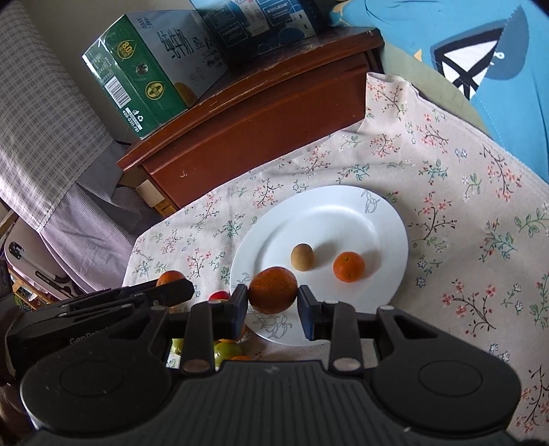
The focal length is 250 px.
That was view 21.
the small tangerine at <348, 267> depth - 22.9 centimetres
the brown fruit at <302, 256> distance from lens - 26.6 centimetres
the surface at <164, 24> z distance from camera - 31.2 centimetres
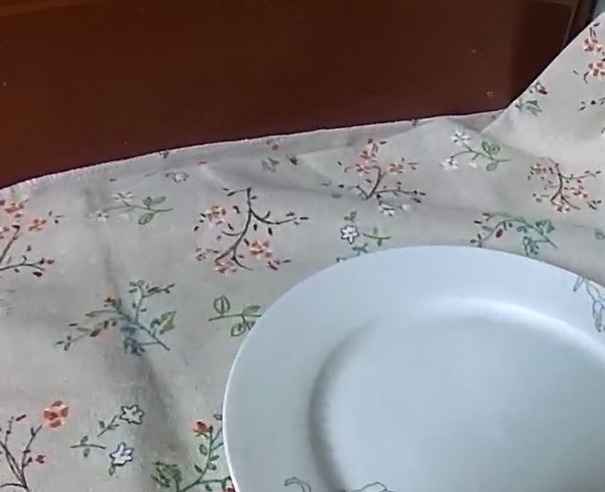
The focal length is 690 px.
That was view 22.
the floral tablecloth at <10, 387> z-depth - 25.6 centimetres
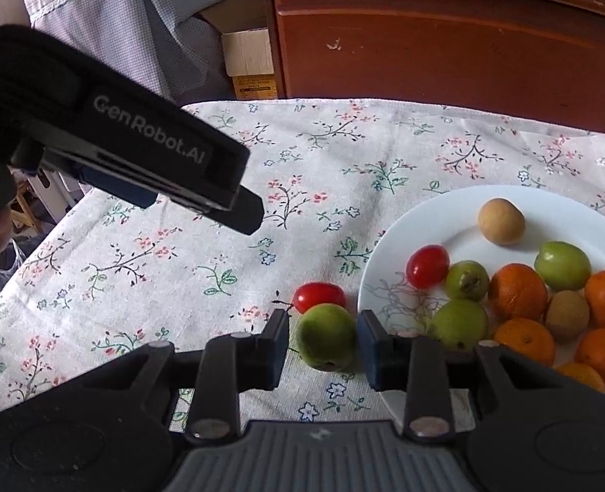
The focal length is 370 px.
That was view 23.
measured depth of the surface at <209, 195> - 10.3 centimetres
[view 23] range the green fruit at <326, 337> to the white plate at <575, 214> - 19.7 centimetres
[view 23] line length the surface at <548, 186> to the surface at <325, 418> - 24.0 centimetres
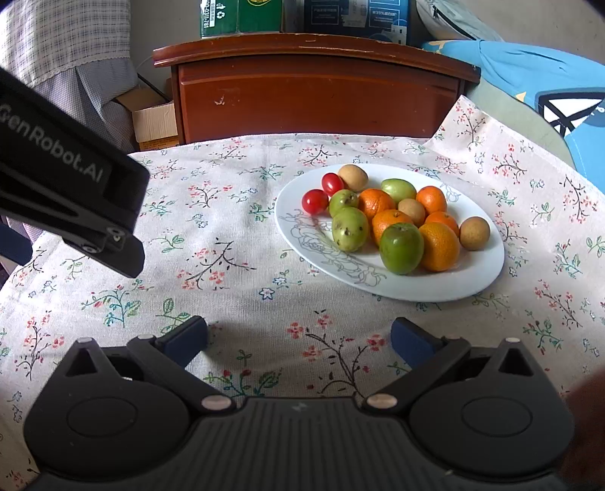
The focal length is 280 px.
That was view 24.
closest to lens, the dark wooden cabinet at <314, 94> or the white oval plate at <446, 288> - the white oval plate
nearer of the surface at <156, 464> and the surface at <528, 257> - the surface at <156, 464>
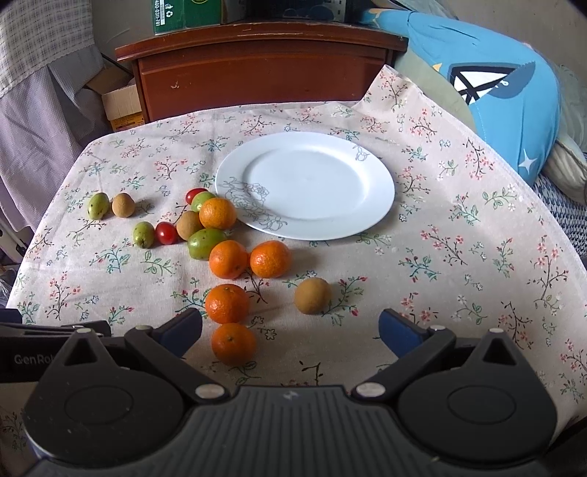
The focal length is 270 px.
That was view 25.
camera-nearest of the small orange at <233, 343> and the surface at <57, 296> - the small orange at <233, 343>
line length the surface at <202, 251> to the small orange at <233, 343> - 9.4 centimetres
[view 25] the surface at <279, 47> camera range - 35.9 centimetres
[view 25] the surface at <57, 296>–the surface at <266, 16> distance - 70.2 centimetres
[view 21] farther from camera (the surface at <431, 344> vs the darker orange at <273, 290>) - the darker orange at <273, 290>
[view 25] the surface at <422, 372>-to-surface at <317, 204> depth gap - 22.7 centimetres
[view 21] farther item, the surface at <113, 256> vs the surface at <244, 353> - the surface at <113, 256>
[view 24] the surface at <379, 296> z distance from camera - 17.5 centimetres
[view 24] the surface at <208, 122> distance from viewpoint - 37.7 centimetres
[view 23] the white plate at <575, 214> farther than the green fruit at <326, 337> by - 4.9 centimetres
